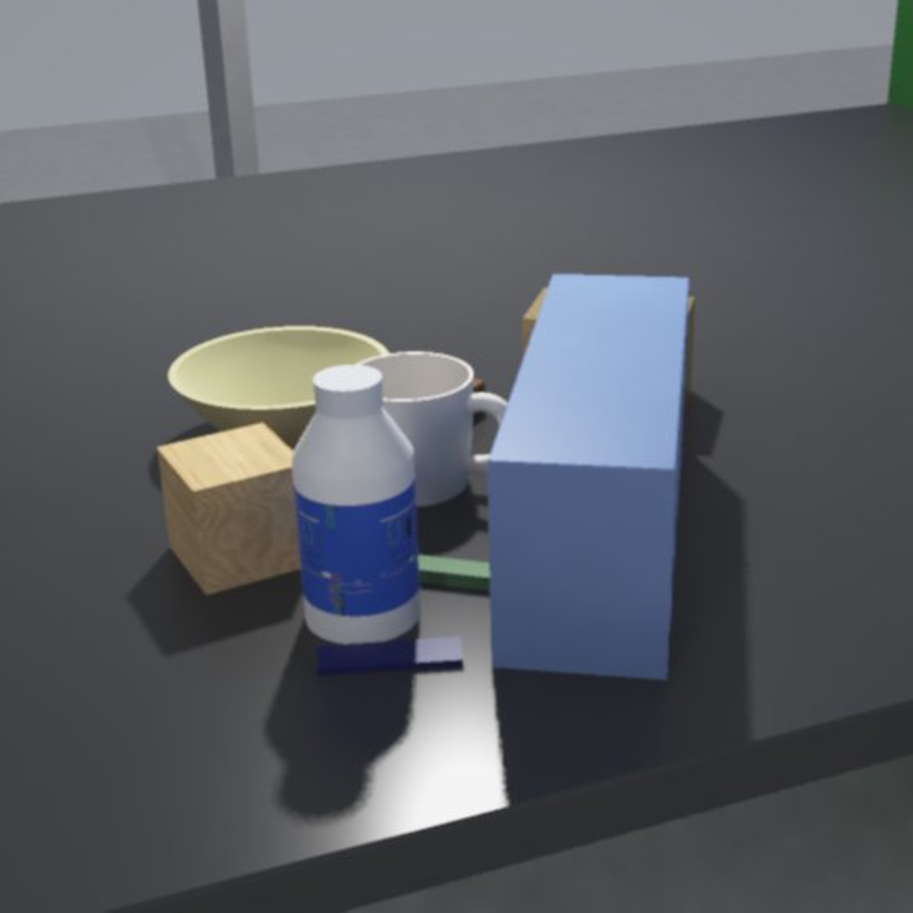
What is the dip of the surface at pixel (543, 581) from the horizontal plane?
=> 90°
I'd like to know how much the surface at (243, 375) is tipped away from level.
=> 51°
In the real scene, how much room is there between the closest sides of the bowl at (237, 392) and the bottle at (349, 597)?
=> 12 cm
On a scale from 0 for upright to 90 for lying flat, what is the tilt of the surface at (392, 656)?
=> 88°
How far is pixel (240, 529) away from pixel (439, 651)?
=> 12 cm
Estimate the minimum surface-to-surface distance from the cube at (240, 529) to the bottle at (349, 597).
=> 3 cm
